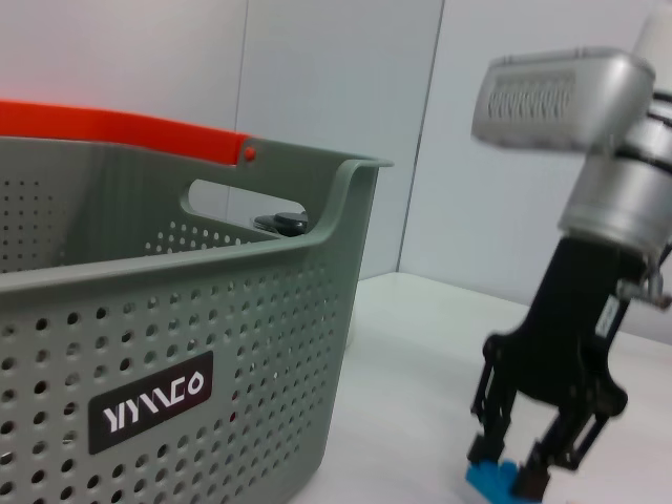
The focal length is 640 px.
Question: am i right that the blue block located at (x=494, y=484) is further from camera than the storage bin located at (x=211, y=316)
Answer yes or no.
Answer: yes

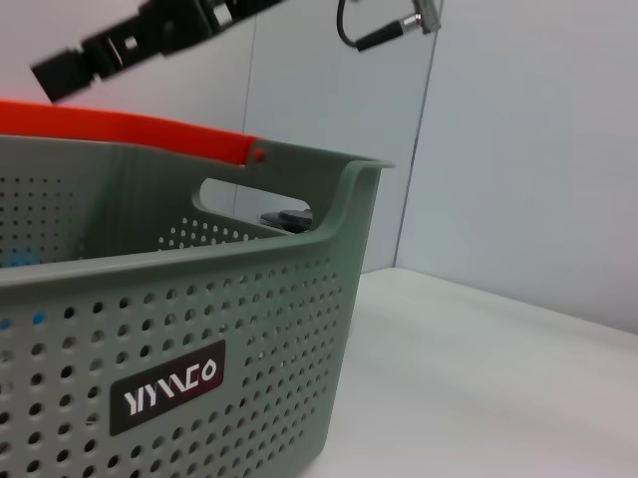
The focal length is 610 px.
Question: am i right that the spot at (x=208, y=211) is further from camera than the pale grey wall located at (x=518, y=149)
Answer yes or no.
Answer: no

